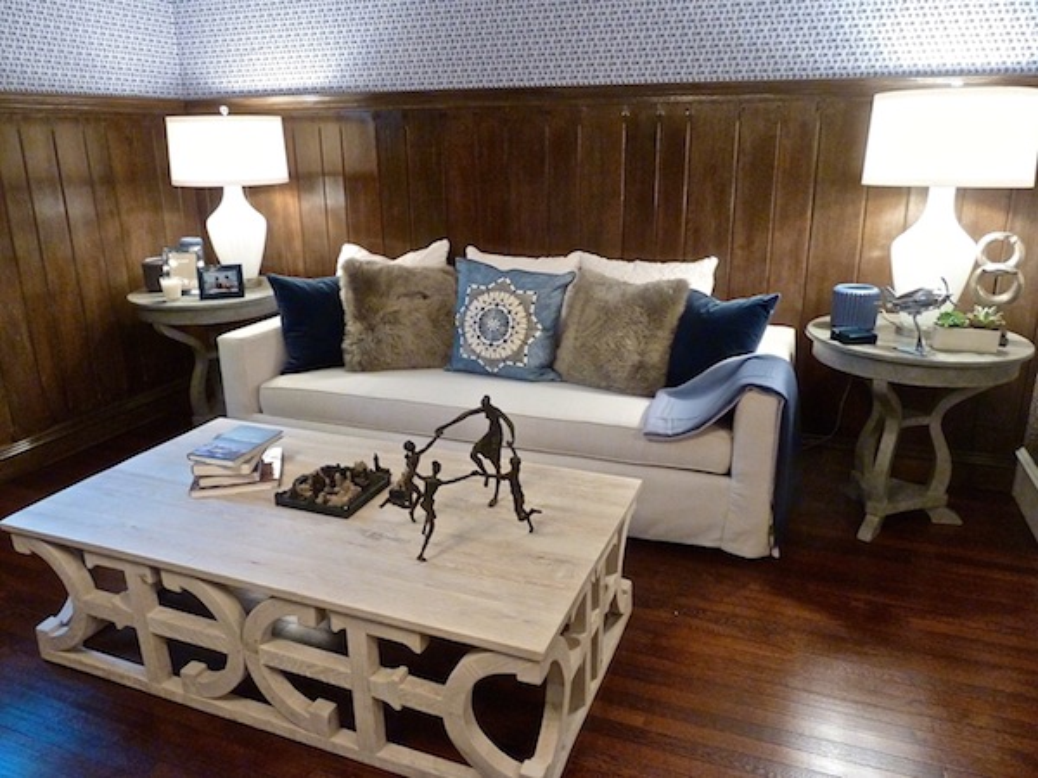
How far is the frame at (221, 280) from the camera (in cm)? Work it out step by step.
Edge pixels: (198, 283), (244, 283)
Physical span ~ 22.2 cm
Apparent span = 244 - 198 = 46 px
Focal length ~ 750 px
Distance = focal length * physical span / apparent span = 750 * 22.2 / 46 = 362.0 cm
